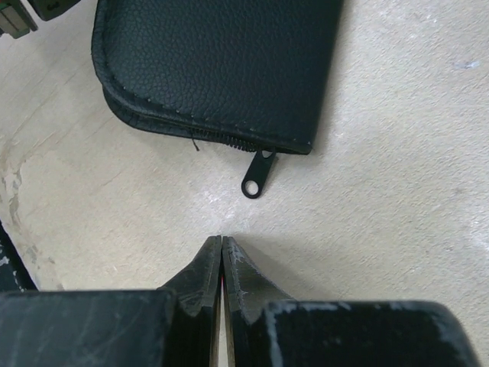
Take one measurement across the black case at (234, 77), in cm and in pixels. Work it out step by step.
Actual size ≈ 8.6 cm
Edges: (98, 77), (326, 77)
Size in the image = 326 − 98 = 228 px
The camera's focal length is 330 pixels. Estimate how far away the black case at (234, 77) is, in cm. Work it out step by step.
Depth = focal length × actual size / size in the image = 330 × 8.6 / 228 = 12.4 cm
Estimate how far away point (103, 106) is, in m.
0.196
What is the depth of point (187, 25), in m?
0.123
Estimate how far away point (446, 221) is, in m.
0.115
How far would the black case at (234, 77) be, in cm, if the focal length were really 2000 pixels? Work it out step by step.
Depth = focal length × actual size / size in the image = 2000 × 8.6 / 228 = 75.4 cm
